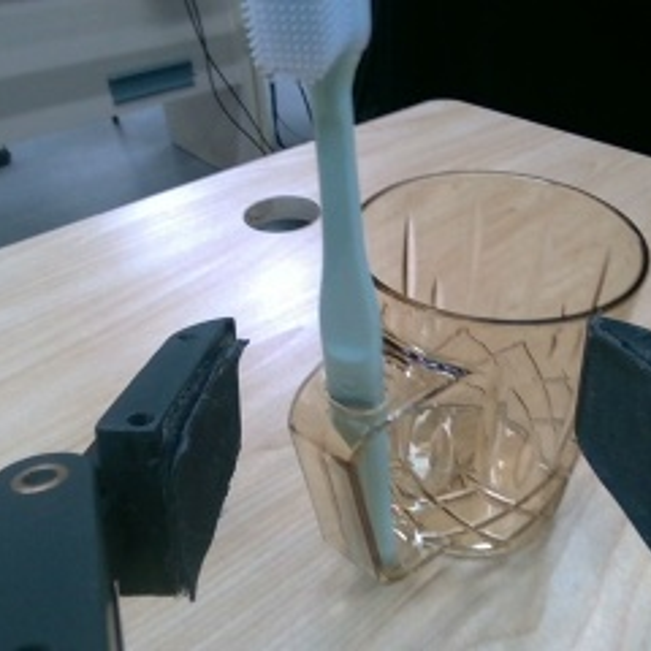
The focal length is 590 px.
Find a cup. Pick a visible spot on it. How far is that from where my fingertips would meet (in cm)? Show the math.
Where the fingertips would meet: at (397, 364), depth ≈ 11.4 cm
Cup: at (505, 256), depth ≈ 19.2 cm
Forward = object depth − fingertip depth = 19.2 − 11.4 = 7.8 cm
Right of the fingertips ≈ 4.2 cm
Down from the fingertips ≈ -3.0 cm
Straight-line distance = √(forward² + right² + down²) = √(7.8² + 4.2² + (-3.0)²) = 9.4 cm
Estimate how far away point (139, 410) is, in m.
0.071
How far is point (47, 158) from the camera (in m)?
1.954
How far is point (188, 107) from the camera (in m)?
1.821
